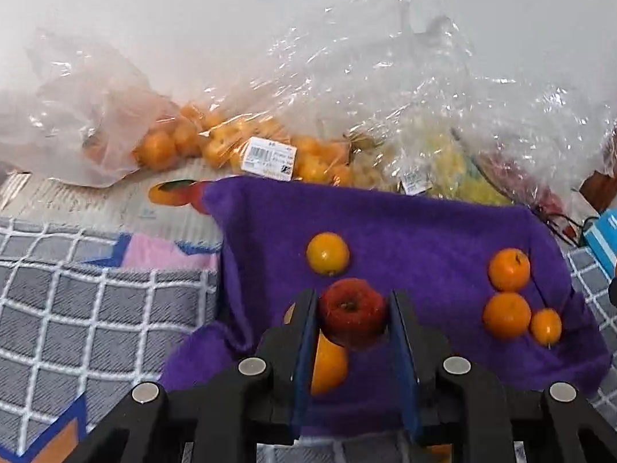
Query: is the small red apple @ (353, 309) thinner than 46 mm across
(A) Yes
(B) No
Result: (A) Yes
Query: Ranking the small red apple @ (353, 309) and the purple towel by distance from the camera, which comes out farther?
(A) the purple towel
(B) the small red apple
Result: (A) the purple towel
Query: Between the small red apple @ (353, 309) and the purple towel @ (433, 249), how far is it?
(A) 245 mm
(B) 441 mm
(C) 796 mm
Result: (A) 245 mm
